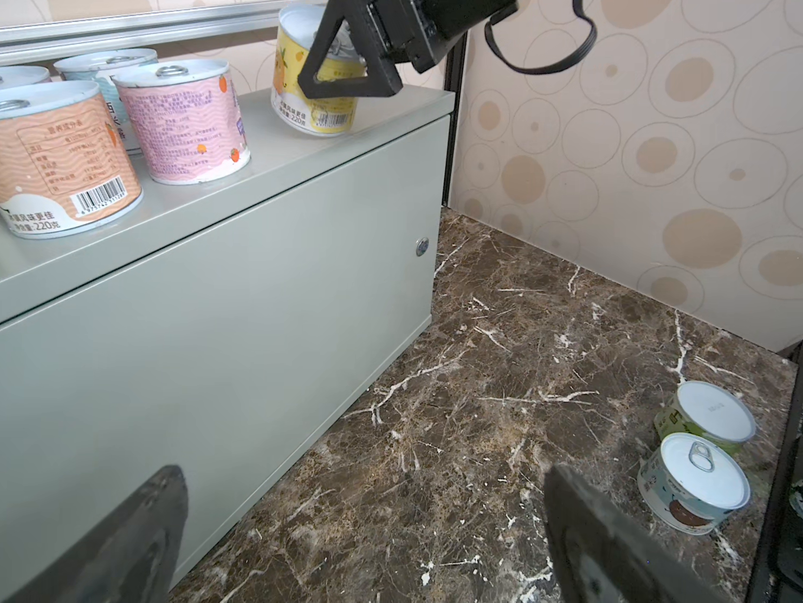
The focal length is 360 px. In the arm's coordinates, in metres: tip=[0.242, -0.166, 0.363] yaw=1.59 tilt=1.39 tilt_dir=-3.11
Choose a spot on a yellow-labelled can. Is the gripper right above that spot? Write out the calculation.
Yellow-labelled can: at (328, 116)
Going straight down, the gripper lands: below the picture
Gap right in the picture ≈ -0.029 m
Gap up in the picture ≈ 0.280 m
Picture right, in the arm's axes = (cos(yaw), sin(yaw)) = (cos(1.59), sin(1.59)) = (-0.019, 1.000)
Picture up, in the arm's axes = (-sin(yaw), cos(yaw)) = (-1.000, -0.019)
Move = gap right × picture right + gap up × picture up = -0.029 × (-0.019, 1.000) + 0.280 × (-1.000, -0.019) = (-0.279, -0.034) m
New position = tip + move = (0.242, -0.166) + (-0.279, -0.034) = (-0.037, -0.200) m
Distance to move = √((-0.279)² + (-0.034)²) = 0.281 m
Lined up (within 0.02 m)? 0.281 ≥ 0.02, so no
